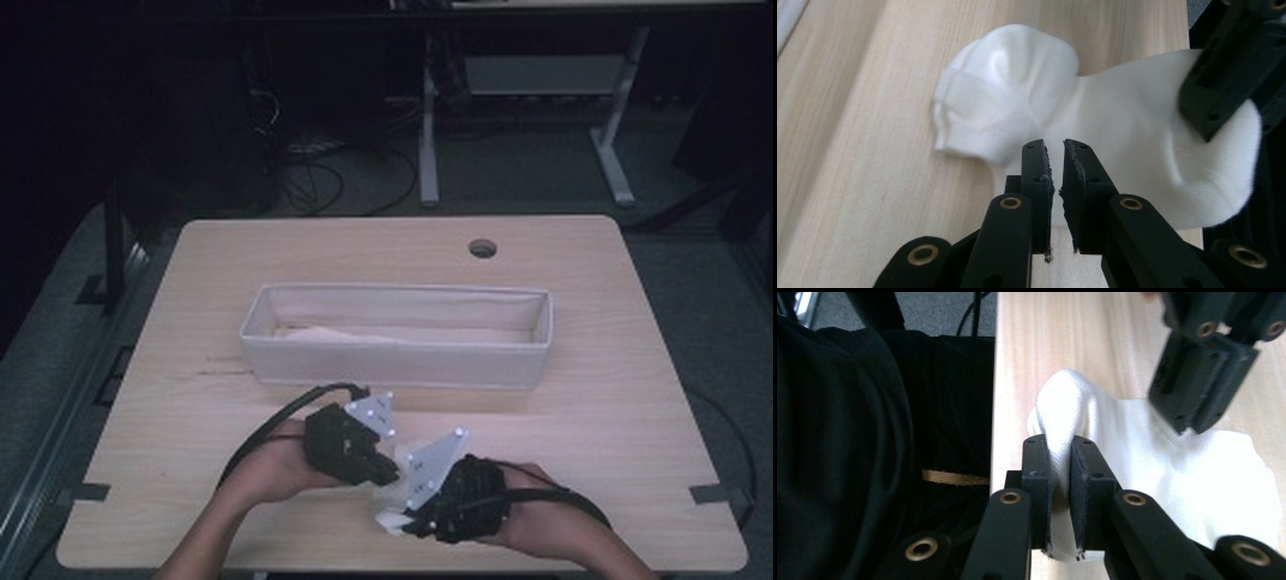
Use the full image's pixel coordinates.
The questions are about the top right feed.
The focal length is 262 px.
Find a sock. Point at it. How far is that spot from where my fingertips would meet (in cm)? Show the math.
Where the fingertips would meet: at (1053, 161), depth ≈ 11.4 cm
Sock: at (1113, 120), depth ≈ 11.0 cm
Ahead = object depth − fingertip depth = 11.0 − 11.4 = -0.4 cm
Right of the fingertips ≈ 2.5 cm
Down from the fingertips ≈ -1.7 cm
Distance = √(ahead² + right² + down²) = √((-0.4)² + 2.5² + (-1.7)²) = 3.0 cm
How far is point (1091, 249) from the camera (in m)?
0.075
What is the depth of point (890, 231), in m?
0.123
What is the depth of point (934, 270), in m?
0.051
